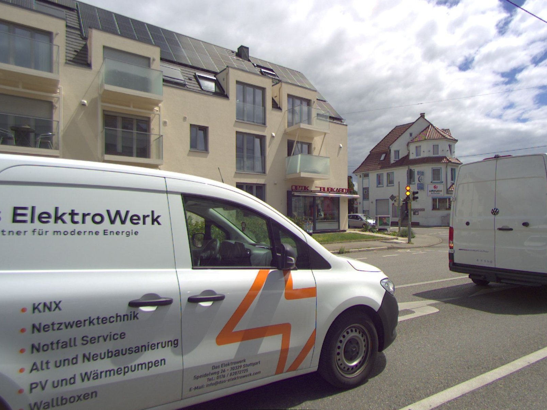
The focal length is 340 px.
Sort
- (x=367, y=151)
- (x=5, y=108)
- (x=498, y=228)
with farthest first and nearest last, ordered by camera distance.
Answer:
1. (x=367, y=151)
2. (x=5, y=108)
3. (x=498, y=228)

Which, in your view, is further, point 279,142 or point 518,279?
point 279,142

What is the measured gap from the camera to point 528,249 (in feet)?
18.2

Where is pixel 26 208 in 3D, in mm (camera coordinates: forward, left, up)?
(1860, 1331, -18)

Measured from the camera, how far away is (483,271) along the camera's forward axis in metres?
6.08

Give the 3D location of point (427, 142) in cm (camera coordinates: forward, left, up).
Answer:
(4075, -1892, 735)

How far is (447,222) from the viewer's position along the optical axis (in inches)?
268

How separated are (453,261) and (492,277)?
0.87m

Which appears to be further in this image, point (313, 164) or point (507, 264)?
point (313, 164)

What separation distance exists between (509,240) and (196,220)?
19.3 ft

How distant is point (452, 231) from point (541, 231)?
1528mm

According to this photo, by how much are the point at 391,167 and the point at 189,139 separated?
31149mm

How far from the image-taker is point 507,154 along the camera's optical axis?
5.95m

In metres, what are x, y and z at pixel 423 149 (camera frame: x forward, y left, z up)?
(40.97, -18.43, 6.54)

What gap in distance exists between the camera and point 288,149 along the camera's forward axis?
81.3 feet

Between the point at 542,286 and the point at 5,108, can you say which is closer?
the point at 542,286

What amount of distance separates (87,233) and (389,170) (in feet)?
152

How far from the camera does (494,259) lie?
5.99 m

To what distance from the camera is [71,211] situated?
1.98 m

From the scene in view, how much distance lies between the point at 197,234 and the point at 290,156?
1831 centimetres

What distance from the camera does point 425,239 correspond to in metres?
19.7

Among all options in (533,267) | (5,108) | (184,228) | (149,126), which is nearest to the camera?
(184,228)

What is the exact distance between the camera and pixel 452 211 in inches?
266
